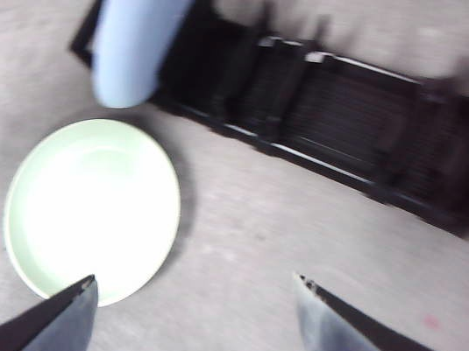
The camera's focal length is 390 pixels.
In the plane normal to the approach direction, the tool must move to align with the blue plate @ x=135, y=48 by 1.9 inches to the left and 3.0 inches up.
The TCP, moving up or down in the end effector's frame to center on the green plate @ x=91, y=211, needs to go 3.5 inches down.
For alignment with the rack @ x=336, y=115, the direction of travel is right.
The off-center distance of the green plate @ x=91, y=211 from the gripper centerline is 4.8 inches to the left.
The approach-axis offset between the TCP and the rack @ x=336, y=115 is 10.8 inches.
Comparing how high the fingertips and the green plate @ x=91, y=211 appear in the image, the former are lower.
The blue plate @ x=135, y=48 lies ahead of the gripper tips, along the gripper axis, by 7.6 inches.
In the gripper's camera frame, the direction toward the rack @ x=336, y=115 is up.
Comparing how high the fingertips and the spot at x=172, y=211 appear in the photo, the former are lower.
